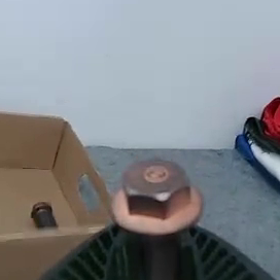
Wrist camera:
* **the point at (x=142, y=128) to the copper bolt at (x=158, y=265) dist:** 22 in.
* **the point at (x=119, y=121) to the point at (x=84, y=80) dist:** 3 in.
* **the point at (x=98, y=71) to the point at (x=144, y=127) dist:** 5 in.
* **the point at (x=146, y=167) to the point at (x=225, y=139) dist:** 26 in.
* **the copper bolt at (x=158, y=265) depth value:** 5 in.
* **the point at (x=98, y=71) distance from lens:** 23 in.
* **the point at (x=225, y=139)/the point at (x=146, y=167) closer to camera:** The point at (x=146, y=167).
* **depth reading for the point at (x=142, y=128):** 26 in.
